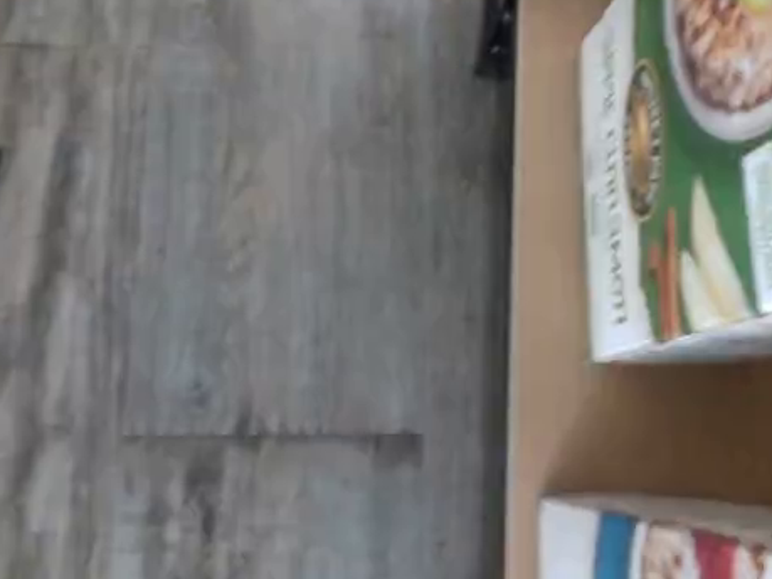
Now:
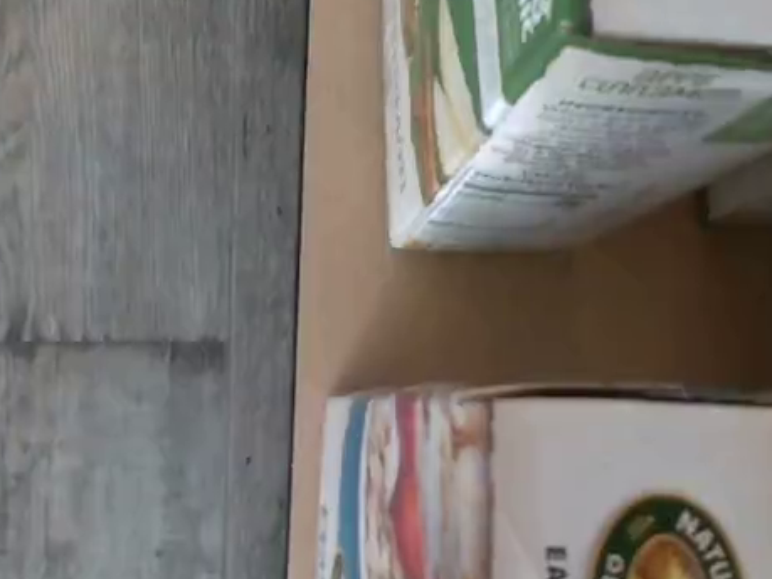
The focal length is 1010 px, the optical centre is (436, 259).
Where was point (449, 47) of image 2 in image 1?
[709, 235]
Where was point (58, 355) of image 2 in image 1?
[279, 448]
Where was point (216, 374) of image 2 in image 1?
[413, 464]
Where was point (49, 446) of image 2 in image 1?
[272, 529]
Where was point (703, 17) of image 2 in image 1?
out of view
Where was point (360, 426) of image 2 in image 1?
[625, 543]
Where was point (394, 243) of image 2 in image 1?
[597, 359]
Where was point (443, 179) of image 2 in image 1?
[688, 330]
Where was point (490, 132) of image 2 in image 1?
[763, 315]
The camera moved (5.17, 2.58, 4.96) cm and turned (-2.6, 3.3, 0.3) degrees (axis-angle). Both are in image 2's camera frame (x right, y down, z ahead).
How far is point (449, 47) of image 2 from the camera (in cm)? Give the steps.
Match in image 1: (709, 235)
Lens distortion: small
Corrected for the turn = (709, 235) rotated by (2.6, -3.3, -0.3) degrees = (648, 188)
Disparity in x = 648 - 449 = 199 px
Pixels from centre = 648 - 436 = 212 px
Depth = (focal length * move right - pixels from centre * move ahead) / disparity = (1010 * 5.17 - 212 * 4.96) / 199 = (5221.7 - 1051.52) / 199 = 4170.18 / 199 = 21.0 cm
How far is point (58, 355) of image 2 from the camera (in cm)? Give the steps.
Match in image 1: (279, 448)
Lens distortion: small
Corrected for the turn = (279, 448) rotated by (2.6, -3.3, -0.3) degrees = (221, 404)
Disparity in x = 221 - 58 = 163 px
Pixels from centre = 221 - 436 = -215 px
Depth = (focal length * move right - pixels from centre * move ahead) / disparity = (1010 * 5.17 - (-215) * 4.96) / 163 = (5221.7 - (-1066.4)) / 163 = 6288.1 / 163 = 38.6 cm
